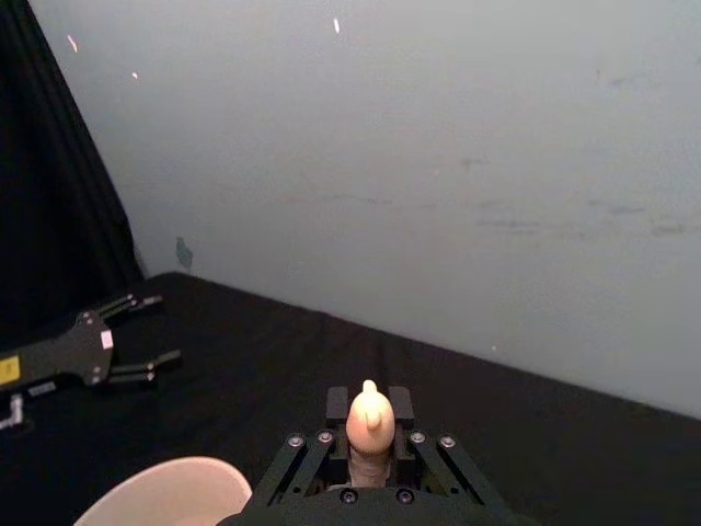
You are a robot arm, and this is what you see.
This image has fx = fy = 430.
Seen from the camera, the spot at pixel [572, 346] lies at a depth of 0.411 m.
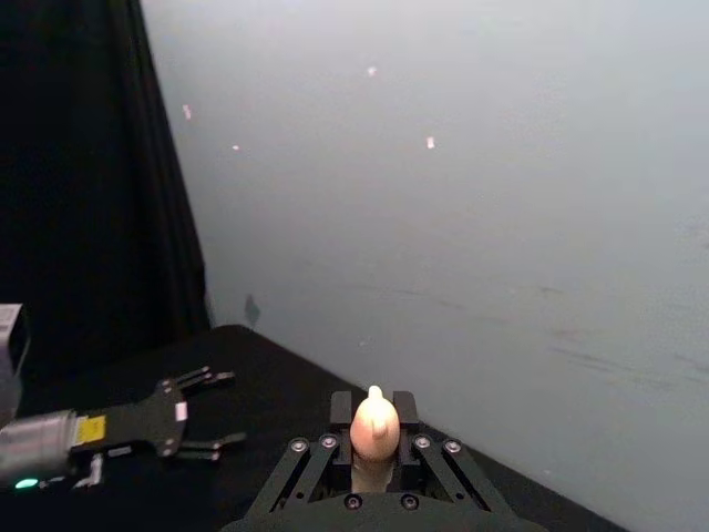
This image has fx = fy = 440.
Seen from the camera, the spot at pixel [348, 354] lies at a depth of 0.676 m.
